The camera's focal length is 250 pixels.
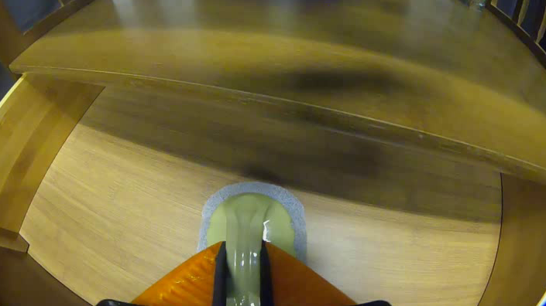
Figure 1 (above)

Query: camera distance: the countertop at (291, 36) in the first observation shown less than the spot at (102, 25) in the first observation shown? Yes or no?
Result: yes
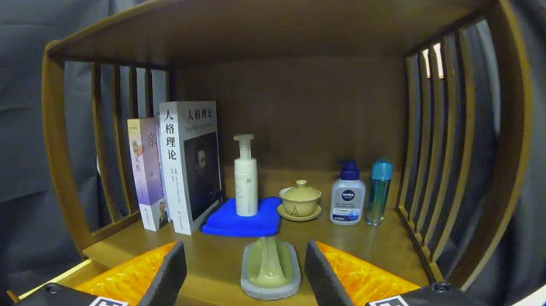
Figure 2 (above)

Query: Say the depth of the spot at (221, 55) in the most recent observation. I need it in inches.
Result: 17.9 inches
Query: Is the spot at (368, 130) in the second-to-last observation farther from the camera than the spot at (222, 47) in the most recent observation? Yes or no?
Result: no
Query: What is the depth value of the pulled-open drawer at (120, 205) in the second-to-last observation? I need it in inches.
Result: 7.6 inches
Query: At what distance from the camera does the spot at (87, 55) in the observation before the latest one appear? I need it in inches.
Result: 5.0 inches
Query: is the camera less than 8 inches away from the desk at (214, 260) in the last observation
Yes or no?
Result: no
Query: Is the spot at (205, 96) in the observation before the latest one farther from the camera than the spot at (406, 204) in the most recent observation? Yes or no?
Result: no
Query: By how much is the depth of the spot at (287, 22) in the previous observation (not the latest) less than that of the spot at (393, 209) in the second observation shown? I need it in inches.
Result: 14.3 inches
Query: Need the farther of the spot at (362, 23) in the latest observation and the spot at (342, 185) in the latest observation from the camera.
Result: the spot at (342, 185) in the latest observation
